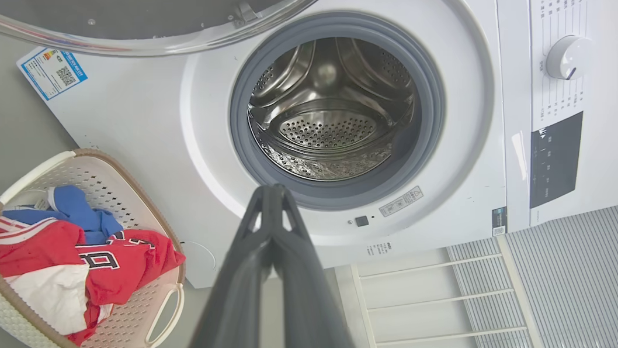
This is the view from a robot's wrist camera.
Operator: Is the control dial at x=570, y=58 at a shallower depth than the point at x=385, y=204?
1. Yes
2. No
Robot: 1.
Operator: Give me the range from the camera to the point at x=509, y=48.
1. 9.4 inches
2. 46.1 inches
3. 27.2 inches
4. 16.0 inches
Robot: 4.
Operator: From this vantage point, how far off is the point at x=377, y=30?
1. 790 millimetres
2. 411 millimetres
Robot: 2.
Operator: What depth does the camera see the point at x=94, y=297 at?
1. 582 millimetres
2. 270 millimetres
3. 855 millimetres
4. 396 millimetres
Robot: 4.
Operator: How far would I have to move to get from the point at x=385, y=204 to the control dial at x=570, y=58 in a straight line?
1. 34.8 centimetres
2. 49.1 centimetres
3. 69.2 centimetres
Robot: 1.
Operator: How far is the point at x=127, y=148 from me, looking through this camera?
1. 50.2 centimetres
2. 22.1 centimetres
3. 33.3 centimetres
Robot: 1.
